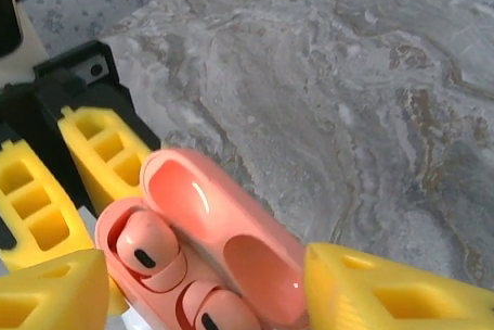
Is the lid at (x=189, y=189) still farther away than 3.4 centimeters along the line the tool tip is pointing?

No.

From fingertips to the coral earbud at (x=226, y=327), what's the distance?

1.8 centimeters.

